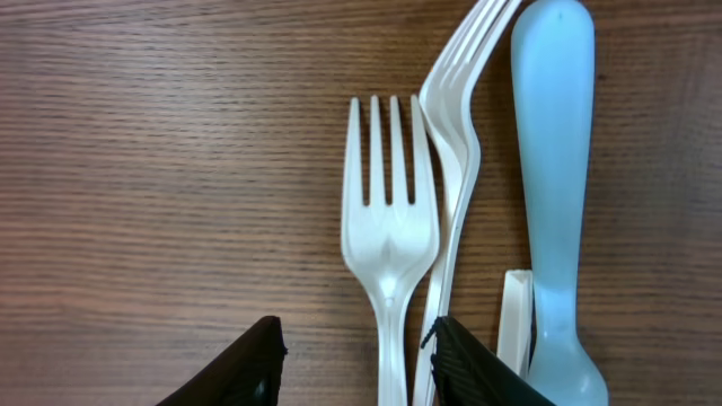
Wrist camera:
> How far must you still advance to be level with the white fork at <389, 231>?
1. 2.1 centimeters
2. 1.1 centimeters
1
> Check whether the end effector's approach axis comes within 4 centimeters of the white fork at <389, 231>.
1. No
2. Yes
2
